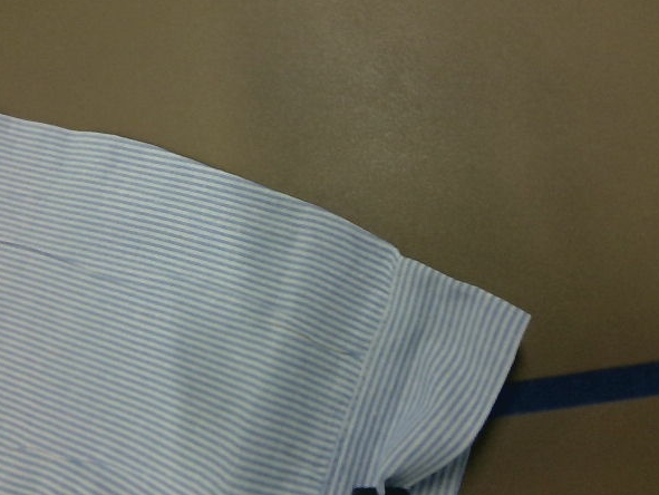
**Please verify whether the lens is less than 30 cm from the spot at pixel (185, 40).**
yes

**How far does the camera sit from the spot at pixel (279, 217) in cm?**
18.6 cm

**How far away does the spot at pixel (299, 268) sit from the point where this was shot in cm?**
18.1 cm

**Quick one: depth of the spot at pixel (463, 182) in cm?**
17.9 cm

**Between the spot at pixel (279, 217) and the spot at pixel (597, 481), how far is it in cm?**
13.1 cm

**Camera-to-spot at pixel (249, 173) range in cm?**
19.3 cm

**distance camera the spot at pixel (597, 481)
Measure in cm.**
15.4 cm

